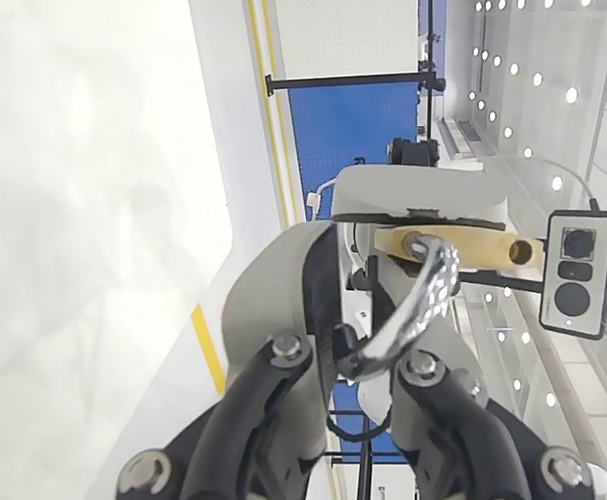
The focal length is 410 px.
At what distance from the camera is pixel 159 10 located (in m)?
0.448

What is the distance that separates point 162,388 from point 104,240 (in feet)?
5.058

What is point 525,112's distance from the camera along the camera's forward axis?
280.66 inches

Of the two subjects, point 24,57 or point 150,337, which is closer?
point 24,57

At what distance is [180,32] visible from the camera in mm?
491

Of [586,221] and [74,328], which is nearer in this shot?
[586,221]

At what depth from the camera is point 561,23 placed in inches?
242.73

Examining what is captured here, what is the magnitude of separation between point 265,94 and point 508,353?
5.910 metres

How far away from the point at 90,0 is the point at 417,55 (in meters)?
2.657

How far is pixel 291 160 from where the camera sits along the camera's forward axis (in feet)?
10.445

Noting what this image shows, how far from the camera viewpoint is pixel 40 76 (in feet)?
0.985

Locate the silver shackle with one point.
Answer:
(427,291)

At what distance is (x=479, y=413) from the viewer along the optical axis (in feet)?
0.245

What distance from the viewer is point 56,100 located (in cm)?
31.5

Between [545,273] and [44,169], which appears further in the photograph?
[44,169]

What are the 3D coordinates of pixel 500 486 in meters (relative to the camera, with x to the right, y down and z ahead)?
(0.032, 0.039, 0.061)

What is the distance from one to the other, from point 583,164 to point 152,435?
695.8 cm

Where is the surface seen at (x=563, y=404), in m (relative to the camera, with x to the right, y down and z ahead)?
(4.029, 2.412, 5.744)
